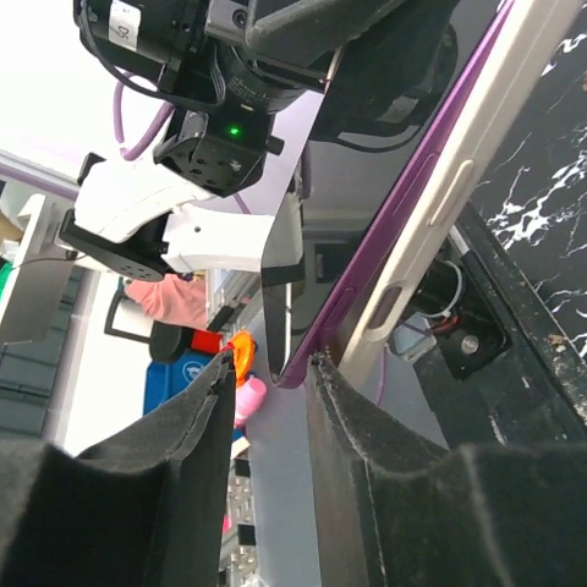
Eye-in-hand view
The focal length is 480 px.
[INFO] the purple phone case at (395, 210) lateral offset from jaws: 1 inch to the right
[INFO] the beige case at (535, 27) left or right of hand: right
